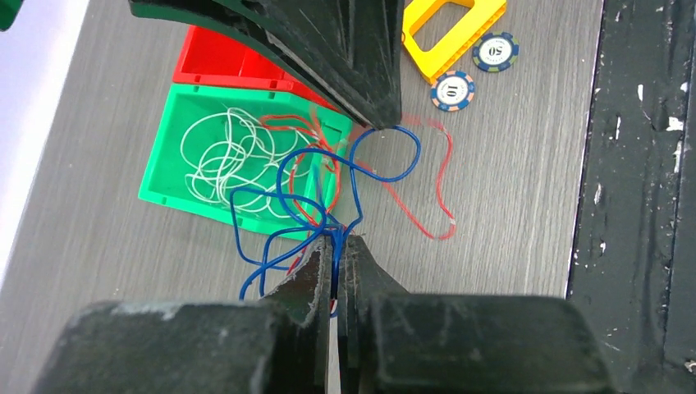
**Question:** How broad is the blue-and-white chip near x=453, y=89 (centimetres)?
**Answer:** About 3.9 cm.

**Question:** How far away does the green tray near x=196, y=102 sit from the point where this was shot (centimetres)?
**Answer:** About 35.9 cm.

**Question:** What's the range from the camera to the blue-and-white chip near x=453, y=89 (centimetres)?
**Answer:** About 33.1 cm.

